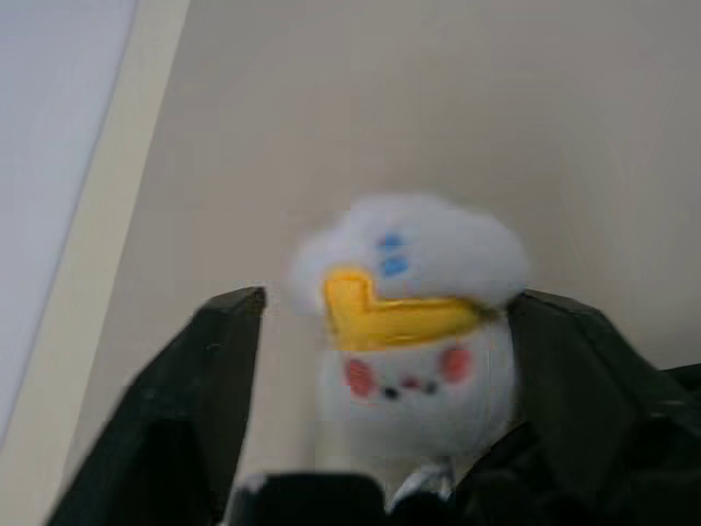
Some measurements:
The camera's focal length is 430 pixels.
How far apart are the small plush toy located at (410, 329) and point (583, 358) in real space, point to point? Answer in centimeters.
3.3 cm

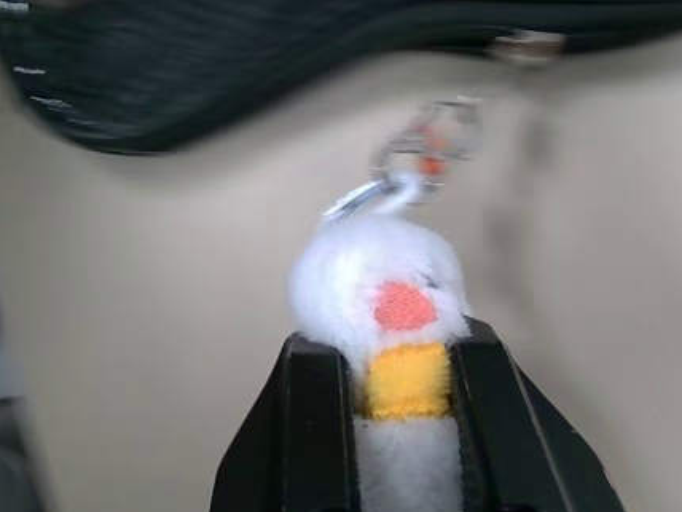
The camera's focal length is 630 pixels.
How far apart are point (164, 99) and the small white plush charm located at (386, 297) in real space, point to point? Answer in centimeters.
11.8 cm

